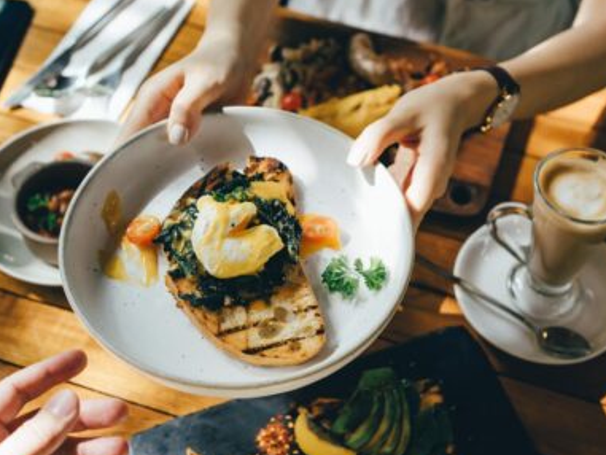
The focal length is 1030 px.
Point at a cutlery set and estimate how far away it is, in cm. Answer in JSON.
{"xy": [102, 62], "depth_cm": 96.2}
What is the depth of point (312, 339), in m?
0.716
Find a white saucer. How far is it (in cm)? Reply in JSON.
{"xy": [584, 315], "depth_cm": 83.7}
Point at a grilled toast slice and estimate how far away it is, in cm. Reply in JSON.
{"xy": [260, 315], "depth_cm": 73.6}
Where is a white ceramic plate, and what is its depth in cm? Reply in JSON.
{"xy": [159, 190], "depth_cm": 78.7}
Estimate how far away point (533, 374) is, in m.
0.816
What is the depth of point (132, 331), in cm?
72.0
